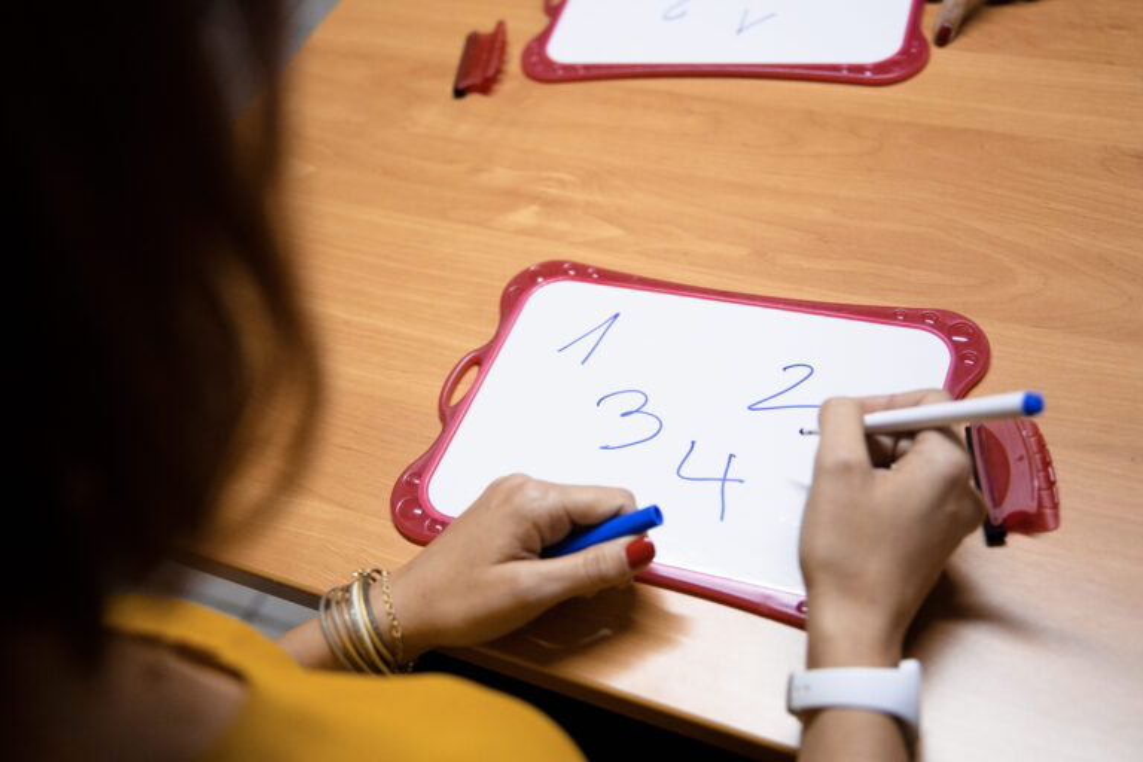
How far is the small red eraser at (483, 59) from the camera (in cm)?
86.4
